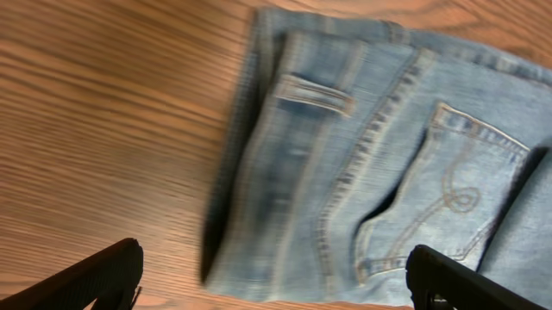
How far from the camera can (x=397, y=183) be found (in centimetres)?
19.9

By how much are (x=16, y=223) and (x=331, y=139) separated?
223 millimetres

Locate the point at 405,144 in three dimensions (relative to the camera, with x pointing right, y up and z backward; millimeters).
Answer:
(85, 8, -185)

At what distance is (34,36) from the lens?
15.9 centimetres

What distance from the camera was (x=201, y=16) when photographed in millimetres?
168

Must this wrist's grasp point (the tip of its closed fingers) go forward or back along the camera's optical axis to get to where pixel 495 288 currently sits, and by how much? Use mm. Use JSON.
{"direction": "back", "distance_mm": 32}

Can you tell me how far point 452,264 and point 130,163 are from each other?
0.621ft

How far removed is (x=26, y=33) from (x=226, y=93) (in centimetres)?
11.6

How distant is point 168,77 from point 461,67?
0.18 metres

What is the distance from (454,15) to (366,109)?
0.10 meters

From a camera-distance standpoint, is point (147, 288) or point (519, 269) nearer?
point (147, 288)

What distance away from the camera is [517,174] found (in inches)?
9.20

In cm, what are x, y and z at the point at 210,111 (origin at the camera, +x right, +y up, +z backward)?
(-4.5, 3.0, -18.7)

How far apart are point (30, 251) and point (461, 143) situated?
1.040 ft

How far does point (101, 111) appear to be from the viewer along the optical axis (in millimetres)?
177

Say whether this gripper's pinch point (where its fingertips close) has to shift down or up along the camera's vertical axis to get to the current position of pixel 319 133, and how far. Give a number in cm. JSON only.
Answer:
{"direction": "up", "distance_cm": 4.7}

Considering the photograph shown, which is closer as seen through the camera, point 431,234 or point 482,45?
point 482,45

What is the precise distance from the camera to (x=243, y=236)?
165 millimetres

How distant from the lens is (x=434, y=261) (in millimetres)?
81

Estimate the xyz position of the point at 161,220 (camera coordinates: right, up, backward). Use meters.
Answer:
(-0.086, -0.048, -0.208)

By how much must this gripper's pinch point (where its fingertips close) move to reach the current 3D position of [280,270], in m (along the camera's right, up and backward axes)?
(0.003, -0.040, -0.084)

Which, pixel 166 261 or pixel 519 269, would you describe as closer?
pixel 166 261

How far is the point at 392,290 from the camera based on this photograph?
0.24 meters

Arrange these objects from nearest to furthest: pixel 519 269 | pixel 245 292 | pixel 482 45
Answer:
pixel 245 292
pixel 482 45
pixel 519 269

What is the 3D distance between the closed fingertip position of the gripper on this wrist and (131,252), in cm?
4.6

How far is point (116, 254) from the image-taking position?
81 mm

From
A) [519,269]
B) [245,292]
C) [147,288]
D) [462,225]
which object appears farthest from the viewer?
[519,269]
